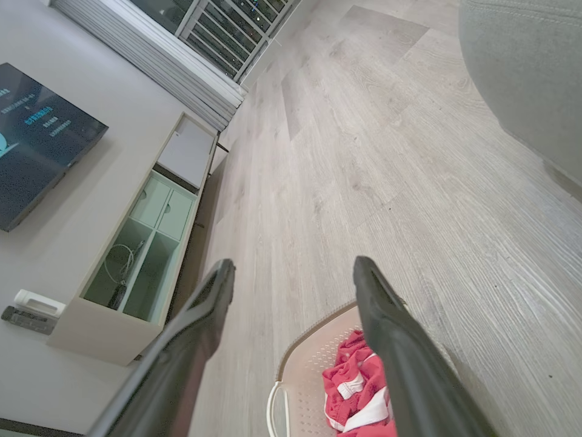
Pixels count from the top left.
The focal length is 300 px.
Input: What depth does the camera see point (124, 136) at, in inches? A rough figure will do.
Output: Approx. 103in
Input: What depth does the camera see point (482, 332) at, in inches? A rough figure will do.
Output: Approx. 19in
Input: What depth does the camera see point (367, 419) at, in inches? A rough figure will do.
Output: Approx. 19in
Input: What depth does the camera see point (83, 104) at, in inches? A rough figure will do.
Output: Approx. 98in
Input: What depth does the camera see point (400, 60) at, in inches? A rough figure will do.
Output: Approx. 46in
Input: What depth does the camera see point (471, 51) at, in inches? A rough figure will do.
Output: Approx. 15in
